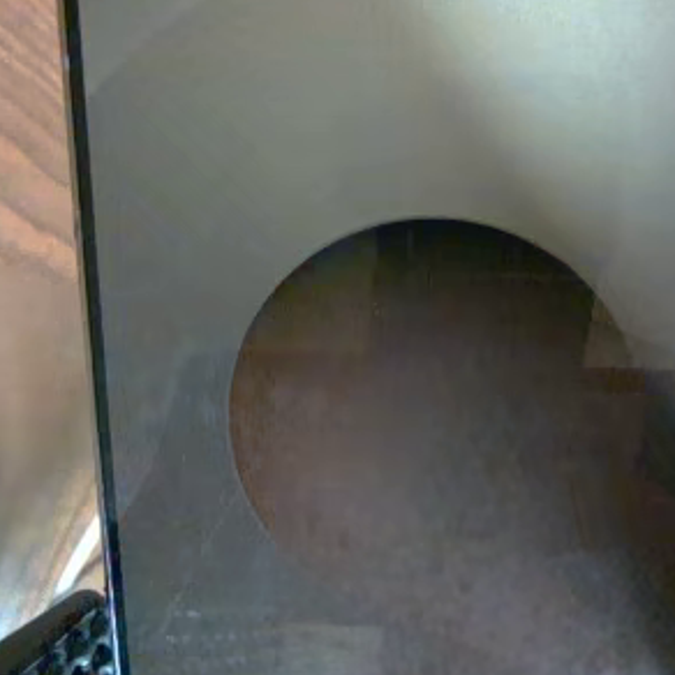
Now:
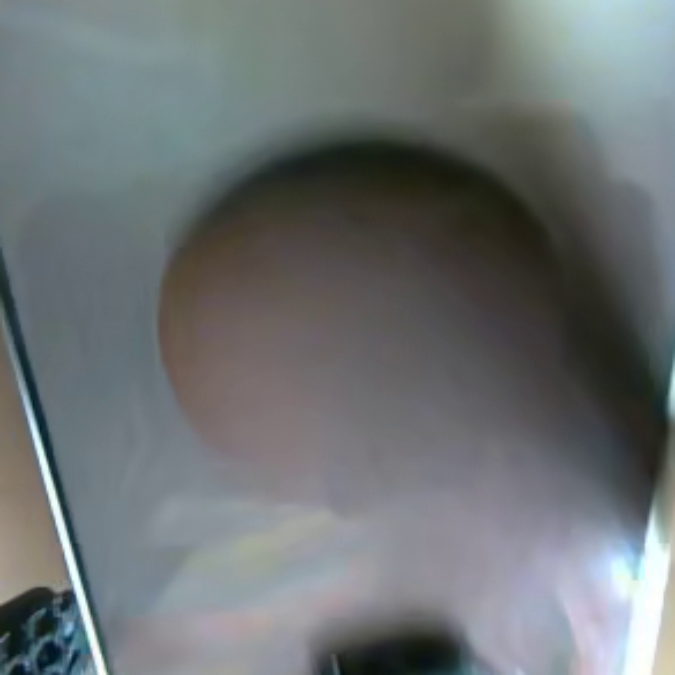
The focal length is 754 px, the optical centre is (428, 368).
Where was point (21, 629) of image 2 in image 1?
on the gripper
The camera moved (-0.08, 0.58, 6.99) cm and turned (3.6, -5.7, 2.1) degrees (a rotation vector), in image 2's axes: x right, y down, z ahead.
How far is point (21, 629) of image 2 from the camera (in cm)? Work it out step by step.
In image 1: it moves with the camera, so can't triangulate
Depth ≈ 8.6 cm
